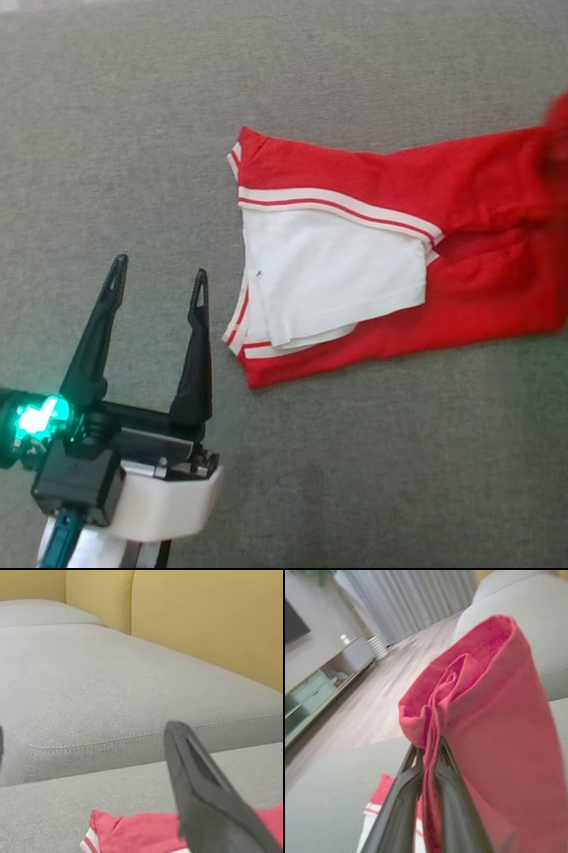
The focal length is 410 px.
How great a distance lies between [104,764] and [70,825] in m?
0.255

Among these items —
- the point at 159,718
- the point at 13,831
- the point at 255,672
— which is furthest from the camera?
the point at 255,672

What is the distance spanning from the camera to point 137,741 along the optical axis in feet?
1.985

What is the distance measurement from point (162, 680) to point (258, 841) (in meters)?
0.707

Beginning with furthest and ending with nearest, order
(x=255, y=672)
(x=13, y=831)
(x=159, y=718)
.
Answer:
(x=255, y=672) > (x=159, y=718) > (x=13, y=831)

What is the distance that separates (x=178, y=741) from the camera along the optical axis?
4.05 inches

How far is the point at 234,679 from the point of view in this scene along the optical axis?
832mm

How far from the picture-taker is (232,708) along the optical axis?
703mm

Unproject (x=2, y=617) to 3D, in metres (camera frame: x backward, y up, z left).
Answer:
(-1.852, 0.449, 0.659)

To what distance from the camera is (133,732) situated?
61.1 cm

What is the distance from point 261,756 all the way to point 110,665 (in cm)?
46.2

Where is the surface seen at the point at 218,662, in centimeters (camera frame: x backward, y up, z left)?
(-109.0, 12.8, -19.6)

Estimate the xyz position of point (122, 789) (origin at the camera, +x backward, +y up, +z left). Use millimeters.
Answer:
(-383, -73, 19)

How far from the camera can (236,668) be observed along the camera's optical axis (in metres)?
1.023

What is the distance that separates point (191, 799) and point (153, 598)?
141.2cm

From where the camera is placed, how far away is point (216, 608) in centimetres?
108.7

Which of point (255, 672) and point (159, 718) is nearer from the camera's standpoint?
point (159, 718)

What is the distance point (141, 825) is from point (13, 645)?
90.6 centimetres

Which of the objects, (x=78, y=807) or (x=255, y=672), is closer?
(x=78, y=807)

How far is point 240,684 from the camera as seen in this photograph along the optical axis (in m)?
0.812

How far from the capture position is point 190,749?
0.329 ft

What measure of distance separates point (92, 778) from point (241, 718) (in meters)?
0.353
